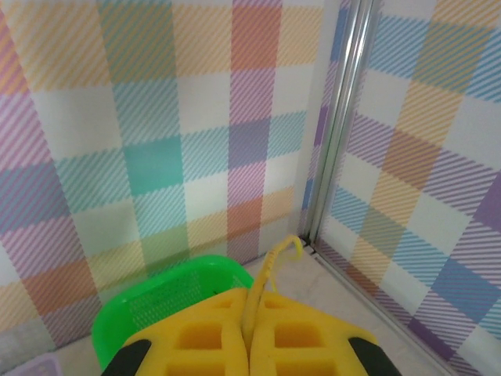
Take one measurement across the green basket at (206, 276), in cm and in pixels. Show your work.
Real size ≈ 26.1 cm
Opposite edges: (93, 341), (235, 261)
Size in the image = √((235 − 93)² + (341 − 261)²) = 163 px
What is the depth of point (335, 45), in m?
0.560
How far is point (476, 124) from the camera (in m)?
0.454
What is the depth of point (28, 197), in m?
0.396
